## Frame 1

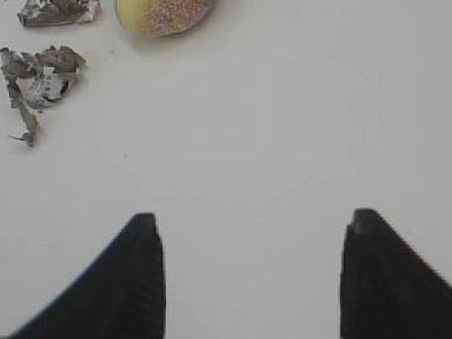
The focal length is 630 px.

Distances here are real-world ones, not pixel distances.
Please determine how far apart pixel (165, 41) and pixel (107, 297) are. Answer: 362mm
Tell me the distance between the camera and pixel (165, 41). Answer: 434mm
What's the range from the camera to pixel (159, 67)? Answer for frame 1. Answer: 422mm
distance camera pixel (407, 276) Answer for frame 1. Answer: 92mm
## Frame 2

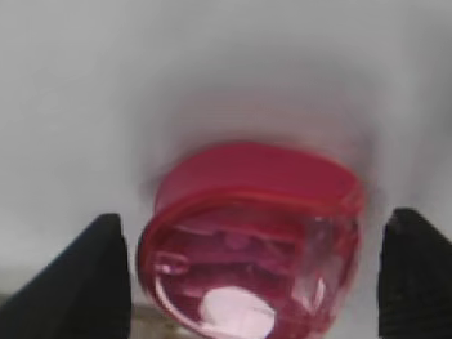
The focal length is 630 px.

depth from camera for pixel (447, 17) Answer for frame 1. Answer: 445mm
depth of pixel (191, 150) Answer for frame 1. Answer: 389mm
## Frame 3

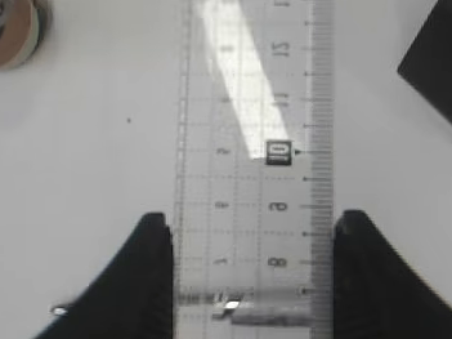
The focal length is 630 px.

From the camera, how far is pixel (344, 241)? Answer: 103mm
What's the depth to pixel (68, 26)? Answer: 360mm
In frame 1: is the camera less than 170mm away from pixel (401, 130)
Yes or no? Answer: no
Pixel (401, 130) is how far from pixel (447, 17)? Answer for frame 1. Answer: 111mm
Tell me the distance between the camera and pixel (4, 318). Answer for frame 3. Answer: 343mm
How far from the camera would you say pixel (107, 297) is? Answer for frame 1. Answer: 90mm
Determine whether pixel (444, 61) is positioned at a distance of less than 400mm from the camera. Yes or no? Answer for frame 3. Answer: yes
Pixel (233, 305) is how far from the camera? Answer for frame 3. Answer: 113mm
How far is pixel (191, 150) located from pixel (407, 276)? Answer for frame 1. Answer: 302mm
